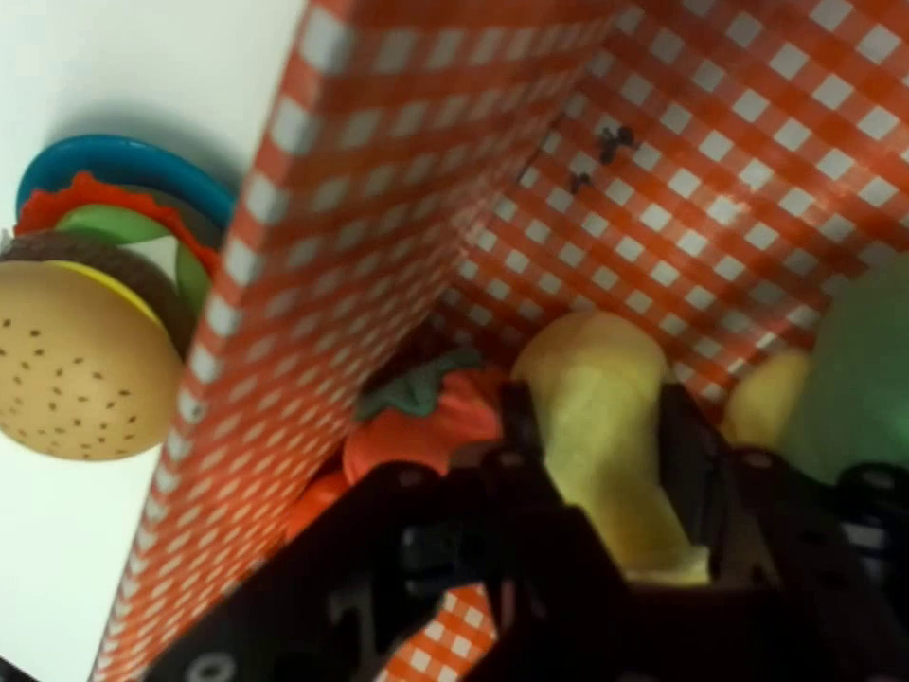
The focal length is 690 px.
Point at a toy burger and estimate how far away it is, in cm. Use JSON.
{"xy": [70, 318], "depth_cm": 16.8}
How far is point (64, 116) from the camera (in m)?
0.211
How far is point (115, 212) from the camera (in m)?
0.190
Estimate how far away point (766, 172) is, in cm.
15.7
